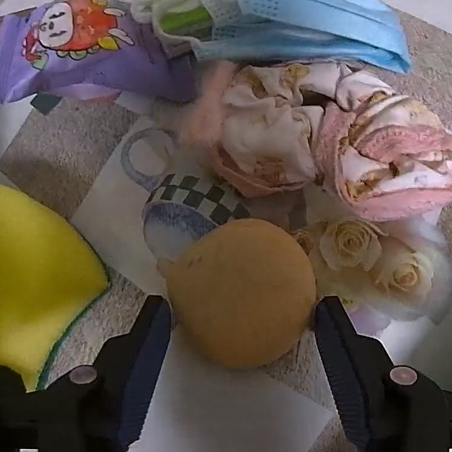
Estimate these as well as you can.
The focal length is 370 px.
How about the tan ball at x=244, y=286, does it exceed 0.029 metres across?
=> yes
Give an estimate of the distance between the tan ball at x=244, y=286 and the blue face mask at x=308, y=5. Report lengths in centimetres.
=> 10.3 centimetres
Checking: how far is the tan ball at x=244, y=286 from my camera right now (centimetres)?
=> 11.8 centimetres
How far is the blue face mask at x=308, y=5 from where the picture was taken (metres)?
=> 0.122 metres
